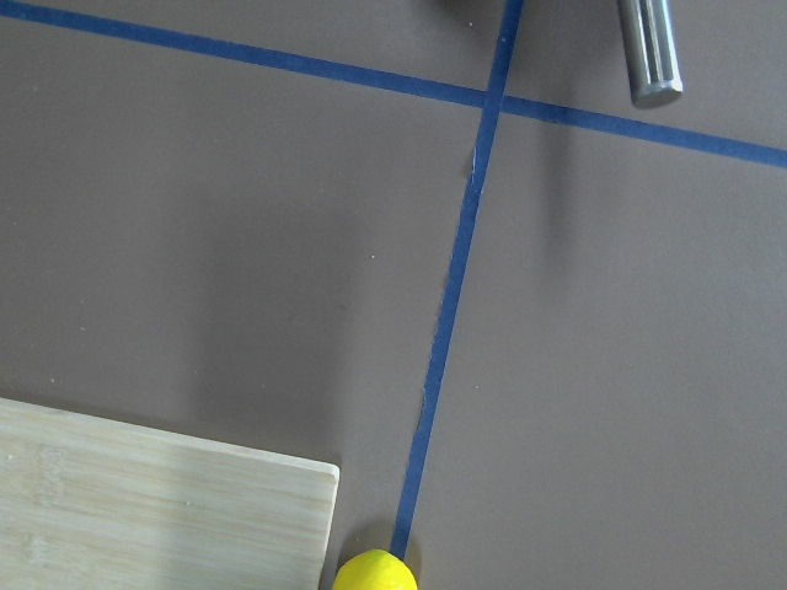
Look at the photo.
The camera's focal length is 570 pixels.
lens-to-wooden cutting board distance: 13.5 inches
